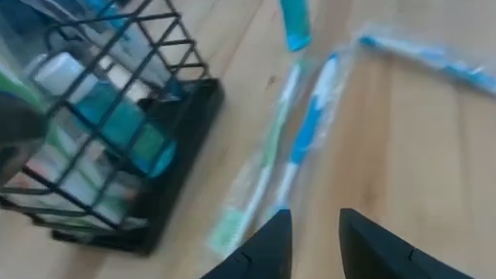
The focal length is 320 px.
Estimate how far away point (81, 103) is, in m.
0.168
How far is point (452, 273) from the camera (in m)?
0.063
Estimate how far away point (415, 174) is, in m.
0.191
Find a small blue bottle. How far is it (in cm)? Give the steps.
Location: (297, 23)
Edge pixels: (283, 16), (308, 13)
Size in pixels = √((308 - 283)² + (16 - 13)²) = 25 px
Physical size ≈ 2.3 cm
Distance from the camera = focal length · physical size / size in pixels = 320 · 2.3 / 25 = 29.4 cm
